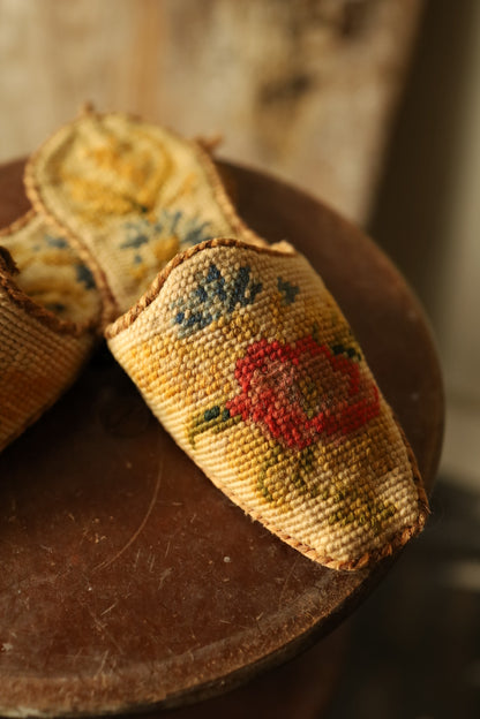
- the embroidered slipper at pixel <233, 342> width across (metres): 0.075
